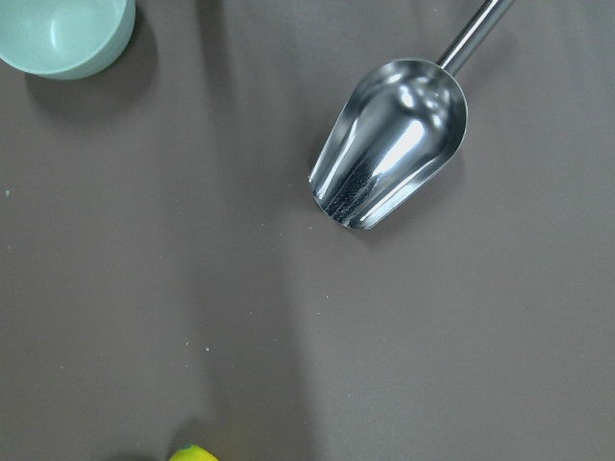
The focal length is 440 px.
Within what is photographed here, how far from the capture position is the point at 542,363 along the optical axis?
1.212 ft

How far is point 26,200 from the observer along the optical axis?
0.42 meters

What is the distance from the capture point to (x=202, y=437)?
395 millimetres

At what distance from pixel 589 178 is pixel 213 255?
1.084ft

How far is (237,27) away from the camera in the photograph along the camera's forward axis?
0.41m

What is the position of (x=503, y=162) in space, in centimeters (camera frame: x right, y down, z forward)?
(16.7, -5.7, 38.1)

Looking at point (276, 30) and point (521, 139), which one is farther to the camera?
point (276, 30)

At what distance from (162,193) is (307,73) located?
17.3cm

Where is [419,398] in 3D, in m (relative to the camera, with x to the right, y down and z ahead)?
(0.094, 0.144, 0.378)

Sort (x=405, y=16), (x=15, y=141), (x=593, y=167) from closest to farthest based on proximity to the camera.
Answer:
(x=593, y=167) < (x=405, y=16) < (x=15, y=141)

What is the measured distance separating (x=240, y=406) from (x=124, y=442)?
0.371 ft

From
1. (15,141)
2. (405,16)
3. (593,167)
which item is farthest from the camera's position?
(15,141)

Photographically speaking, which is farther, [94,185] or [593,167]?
[94,185]

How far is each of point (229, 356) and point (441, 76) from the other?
0.972ft

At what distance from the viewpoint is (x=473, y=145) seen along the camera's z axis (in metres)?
0.38

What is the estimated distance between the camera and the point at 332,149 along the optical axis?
14.74 inches

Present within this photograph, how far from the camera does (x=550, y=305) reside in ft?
1.22

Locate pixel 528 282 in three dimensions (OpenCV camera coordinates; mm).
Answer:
(185, 45, 374)

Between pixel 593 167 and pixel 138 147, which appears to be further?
pixel 138 147

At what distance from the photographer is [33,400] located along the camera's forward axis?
41.2 centimetres

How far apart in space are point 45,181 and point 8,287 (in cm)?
10.7

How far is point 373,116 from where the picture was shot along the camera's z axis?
0.37 metres

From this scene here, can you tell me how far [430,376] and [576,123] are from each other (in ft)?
0.81
